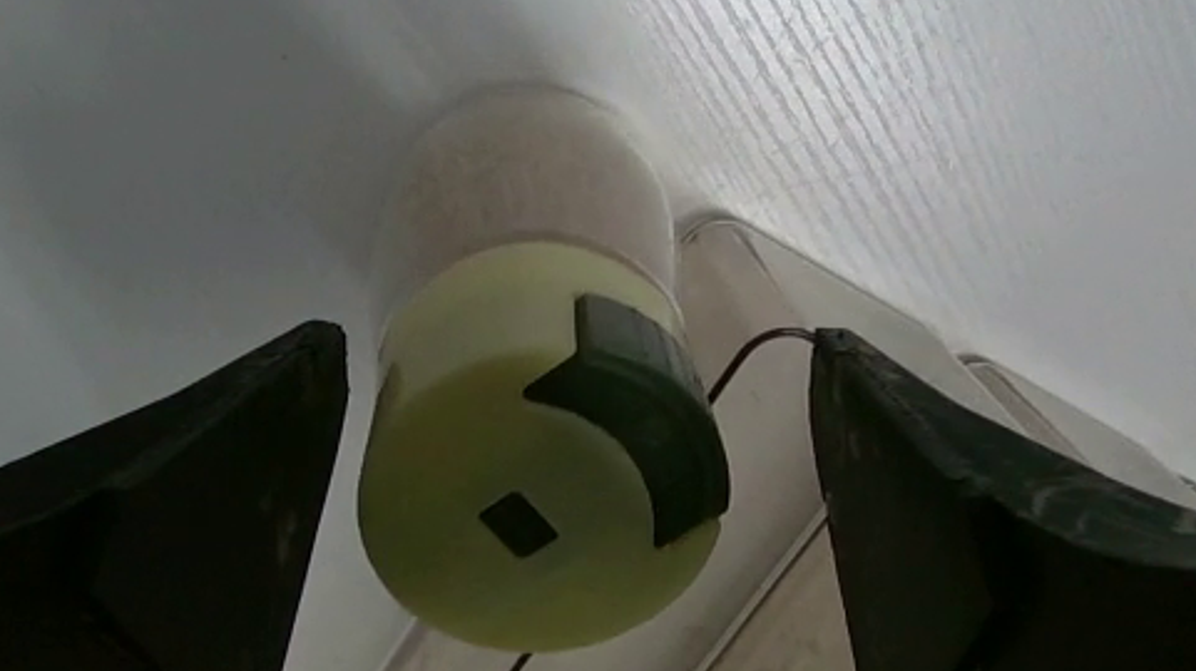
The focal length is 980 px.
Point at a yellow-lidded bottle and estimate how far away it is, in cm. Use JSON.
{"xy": [540, 490], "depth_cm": 11.6}
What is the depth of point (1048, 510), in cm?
7.8
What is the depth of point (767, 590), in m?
0.265
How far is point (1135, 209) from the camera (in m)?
0.237
